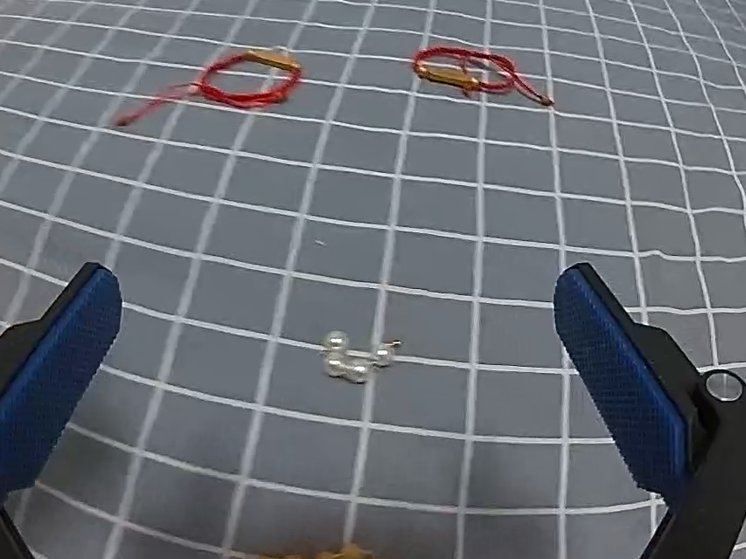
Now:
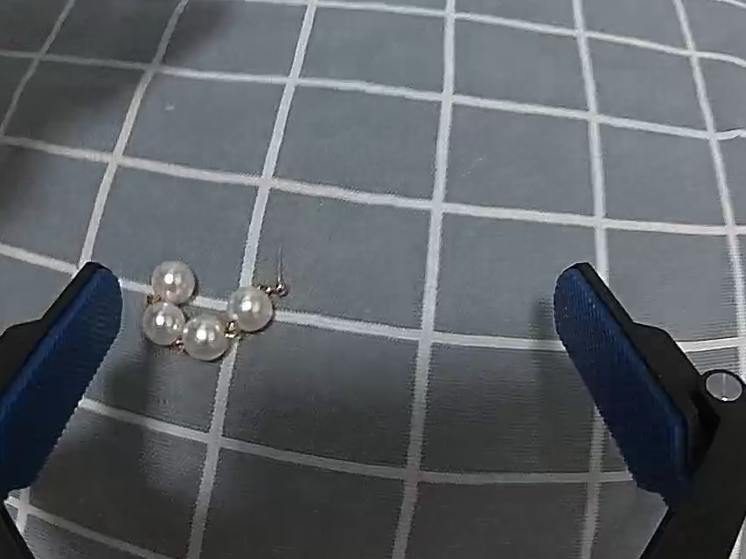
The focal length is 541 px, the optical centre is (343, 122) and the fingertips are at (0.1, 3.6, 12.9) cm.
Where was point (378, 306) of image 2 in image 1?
[451, 351]
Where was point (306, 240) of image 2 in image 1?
[408, 317]
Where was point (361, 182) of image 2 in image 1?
[435, 287]
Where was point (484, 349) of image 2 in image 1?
[519, 373]
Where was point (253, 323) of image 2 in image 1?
[385, 361]
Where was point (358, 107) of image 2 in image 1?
[431, 244]
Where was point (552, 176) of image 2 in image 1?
[538, 282]
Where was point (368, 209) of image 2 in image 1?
[440, 301]
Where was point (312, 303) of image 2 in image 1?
[415, 350]
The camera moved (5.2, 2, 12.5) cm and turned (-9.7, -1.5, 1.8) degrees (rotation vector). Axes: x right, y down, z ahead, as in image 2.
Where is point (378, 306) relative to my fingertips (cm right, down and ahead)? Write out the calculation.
In image 1: (451, 351)
Lens distortion: too large to triangulate
Depth ≈ 13.5 cm
Right of the camera ≈ 0.9 cm
Down from the camera ≈ 4.8 cm
From the fingertips = (right, down, depth) − fingertips = (0.9, 4.8, 13.5) − (0.1, 3.6, 12.9) = (0.8, 1.2, 0.6) cm
Between the fingers? maybe
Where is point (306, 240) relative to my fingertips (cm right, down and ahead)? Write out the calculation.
In image 1: (408, 317)
Lens distortion: small
Without the rotation = (408, 317) rotated by (9.7, 1.5, -1.8) degrees = (424, 217)
Shift in x = 424 − 306 = 118 px
Pixels from centre = 424 − 343 = 81 px
Depth = (focal length × move right − pixels from centre × move ahead) / shift = (541 × 5.2 − 81 × 12.5) / 118 = (2813.2 − 1012.5) / 118 = 1800.7 / 118 = 15.3 cm
Right of the camera = (x − centre x) × depth / focal length = (306 − 343) × 15.3 / 541 = -1.0 cm
Down from the camera = (y − centre y) × depth / focal length = (240 − 122) × 15.3 / 541 = 3.3 cm
From the fingertips = (right, down, depth) − fingertips = (-1.0, 3.3, 15.3) − (0.1, 3.6, 12.9) = (-1.1, -0.3, 2.4) cm
Between the fingers? no
